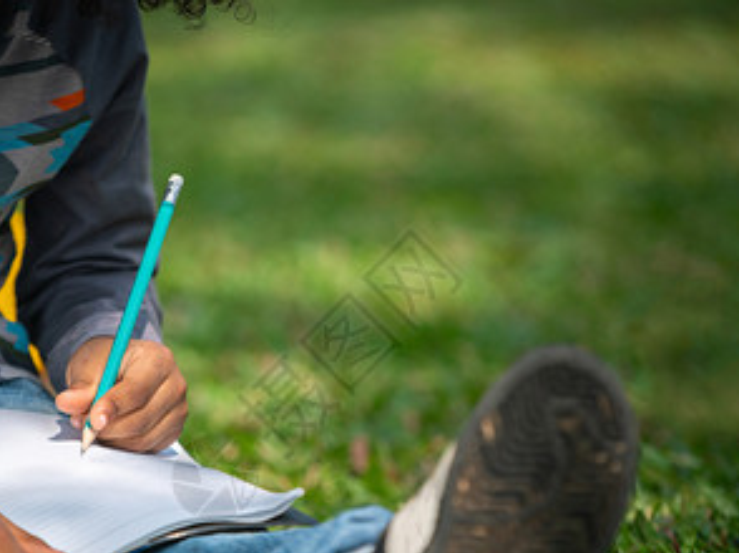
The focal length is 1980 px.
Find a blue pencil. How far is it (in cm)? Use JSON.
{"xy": [136, 297], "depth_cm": 113.7}
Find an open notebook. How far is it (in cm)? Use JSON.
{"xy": [51, 498], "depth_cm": 108.9}
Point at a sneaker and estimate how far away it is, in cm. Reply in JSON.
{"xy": [493, 536], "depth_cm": 92.7}
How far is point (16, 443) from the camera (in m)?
1.128
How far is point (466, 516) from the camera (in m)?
0.928
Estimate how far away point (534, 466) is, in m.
0.919
